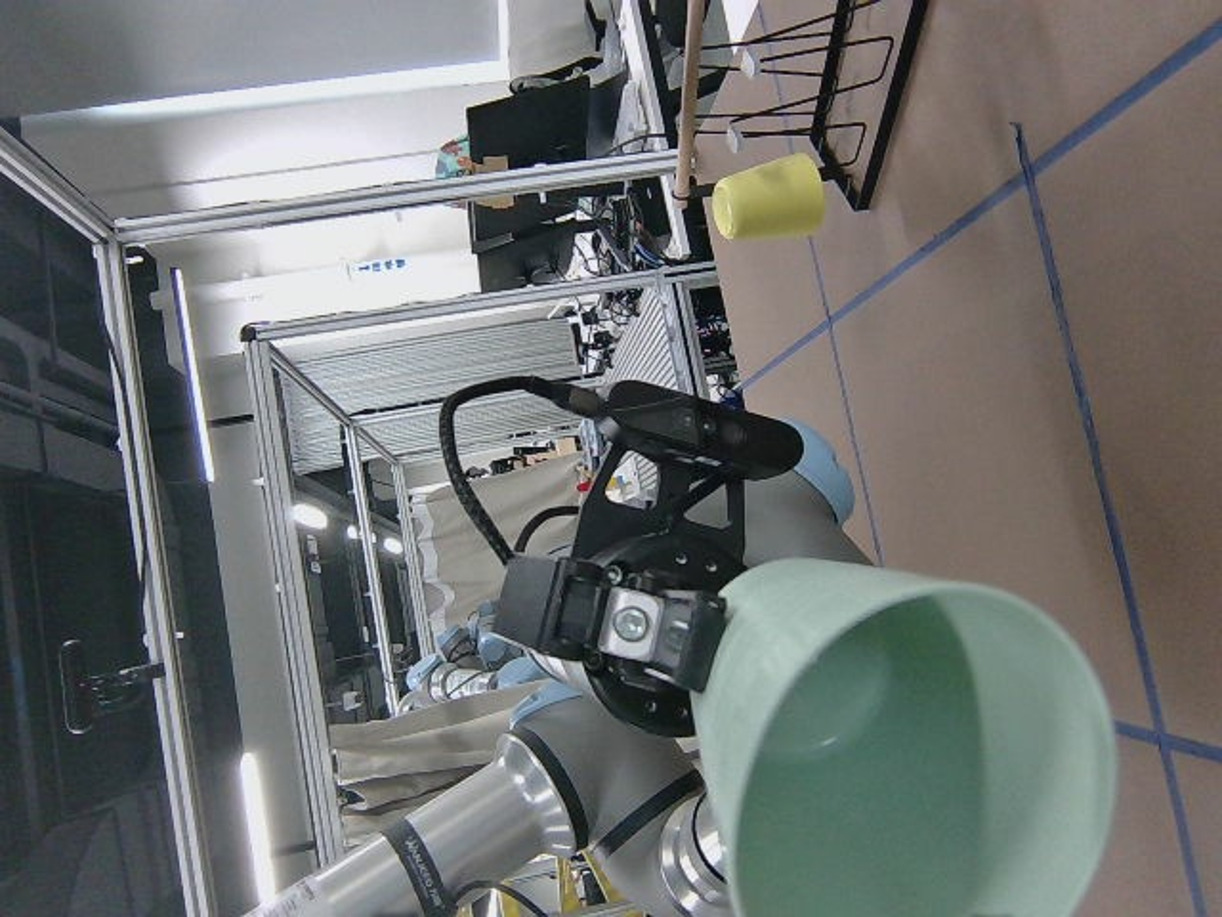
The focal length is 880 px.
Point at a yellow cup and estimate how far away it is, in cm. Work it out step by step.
Position in the image: (774, 199)
Edges: (712, 201), (822, 192)
Apparent size = sqrt((822 - 712)^2 + (201 - 192)^2) = 110 px
Real size: about 10.0 cm
Depth = focal length * real size / apparent size = 880 * 10.0 / 110 = 80.0 cm
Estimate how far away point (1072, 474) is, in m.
0.639
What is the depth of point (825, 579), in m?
0.229
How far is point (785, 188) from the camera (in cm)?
80.0
